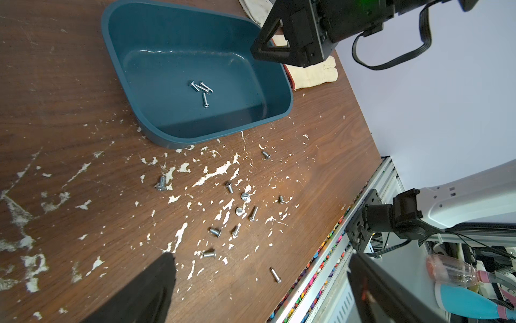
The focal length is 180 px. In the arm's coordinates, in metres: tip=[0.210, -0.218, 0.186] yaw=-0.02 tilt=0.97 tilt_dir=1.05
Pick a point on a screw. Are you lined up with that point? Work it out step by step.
Screw: pixel (160, 187)
Where the gripper would land if it went straight down: (182, 242)
Gap right in the image: about -0.035 m
Gap up in the image: about 0.060 m
Image right, in the arm's axes = (cos(yaw), sin(yaw)) = (cos(-0.02), sin(-0.02)) = (1.000, -0.020)
Image up, in the arm's axes = (-sin(yaw), cos(yaw)) = (0.020, 1.000)
Move = gap right * image right + gap up * image up = -0.035 * (1.000, -0.020) + 0.060 * (0.020, 1.000) = (-0.034, 0.061) m
Goal = tip + move = (0.210, -0.218) + (-0.034, 0.061) = (0.176, -0.157) m
Distance to move = sqrt((-0.034)^2 + 0.061^2) = 0.070 m
Lined up (within 0.02 m)? 0.070 >= 0.02, so no
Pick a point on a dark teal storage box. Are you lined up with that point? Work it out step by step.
Dark teal storage box: pixel (172, 45)
Where the gripper would land if it went straight down: (182, 242)
Gap right in the image: about -0.053 m
Gap up in the image: about 0.256 m
Image right, in the arm's axes = (cos(yaw), sin(yaw)) = (cos(-0.02), sin(-0.02)) = (1.000, -0.020)
Image up, in the arm's axes = (-sin(yaw), cos(yaw)) = (0.020, 1.000)
Move = gap right * image right + gap up * image up = -0.053 * (1.000, -0.020) + 0.256 * (0.020, 1.000) = (-0.048, 0.257) m
Goal = tip + move = (0.210, -0.218) + (-0.048, 0.257) = (0.162, 0.039) m
Distance to move = sqrt((-0.048)^2 + 0.257^2) = 0.261 m
Lined up (within 0.02 m)? 0.261 >= 0.02, so no
